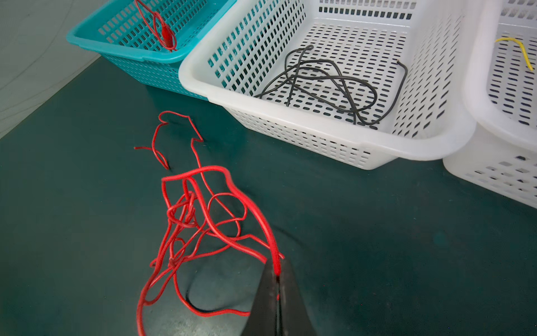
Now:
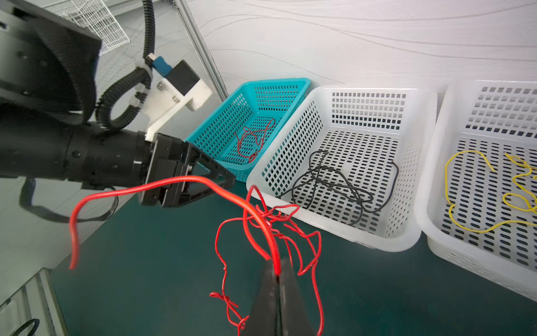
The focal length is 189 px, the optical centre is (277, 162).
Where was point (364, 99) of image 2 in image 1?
out of view
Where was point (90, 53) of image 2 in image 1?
moved
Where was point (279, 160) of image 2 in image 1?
[240, 48]
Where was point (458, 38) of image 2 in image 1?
out of view
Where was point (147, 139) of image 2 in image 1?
out of view
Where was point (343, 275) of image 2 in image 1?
[325, 205]
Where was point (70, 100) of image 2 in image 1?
moved
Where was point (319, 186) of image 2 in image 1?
[297, 94]
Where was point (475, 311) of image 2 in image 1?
[494, 239]
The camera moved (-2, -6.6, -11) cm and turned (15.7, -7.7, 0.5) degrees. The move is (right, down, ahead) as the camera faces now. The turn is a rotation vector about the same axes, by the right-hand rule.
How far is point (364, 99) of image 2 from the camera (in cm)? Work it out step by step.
Match in image 1: out of view, so can't triangulate
Depth by eye ≈ 45.5 cm
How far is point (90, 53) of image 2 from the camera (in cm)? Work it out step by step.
Match in image 1: it moved, so can't triangulate
Depth by eye ≈ 14.6 cm
